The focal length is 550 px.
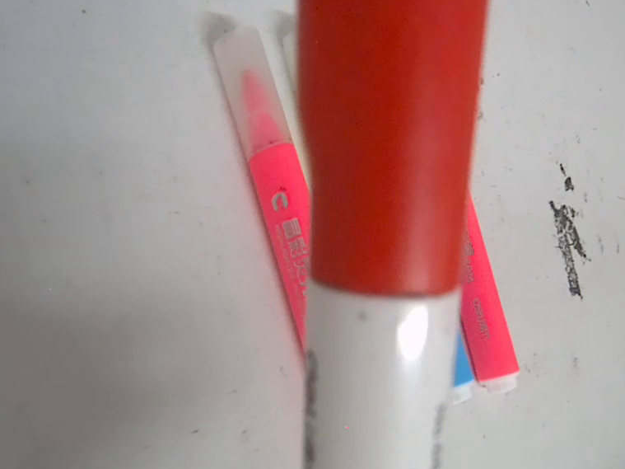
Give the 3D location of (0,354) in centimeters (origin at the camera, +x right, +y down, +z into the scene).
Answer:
(-6.9, 2.6, 12.7)

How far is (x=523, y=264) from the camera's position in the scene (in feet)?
0.803

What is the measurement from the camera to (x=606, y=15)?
0.380 metres

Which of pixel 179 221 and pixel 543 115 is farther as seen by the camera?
pixel 543 115

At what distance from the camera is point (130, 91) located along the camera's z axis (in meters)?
0.165

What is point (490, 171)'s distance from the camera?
0.252 metres

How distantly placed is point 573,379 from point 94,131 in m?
0.215

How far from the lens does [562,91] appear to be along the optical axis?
313 millimetres

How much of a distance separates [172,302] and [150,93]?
0.058 metres

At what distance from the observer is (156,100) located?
16.9cm

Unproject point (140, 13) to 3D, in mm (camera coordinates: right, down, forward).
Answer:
(-50, -59, 176)

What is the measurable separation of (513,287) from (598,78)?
180mm

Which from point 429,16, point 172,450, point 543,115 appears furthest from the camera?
point 543,115

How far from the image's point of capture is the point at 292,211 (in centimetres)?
16.8

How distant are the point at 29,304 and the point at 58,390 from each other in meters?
0.020

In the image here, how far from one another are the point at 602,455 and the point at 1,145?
9.99 inches

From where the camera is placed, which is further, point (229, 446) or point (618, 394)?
point (618, 394)

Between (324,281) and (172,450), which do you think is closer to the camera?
(324,281)

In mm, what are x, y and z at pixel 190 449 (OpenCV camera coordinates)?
(-31, 52, 141)

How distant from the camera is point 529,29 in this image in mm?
312

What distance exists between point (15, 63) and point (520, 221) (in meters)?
0.202

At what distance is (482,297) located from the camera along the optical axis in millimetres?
204

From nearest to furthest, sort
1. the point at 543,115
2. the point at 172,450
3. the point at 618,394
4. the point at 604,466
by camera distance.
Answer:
the point at 172,450 < the point at 604,466 < the point at 618,394 < the point at 543,115
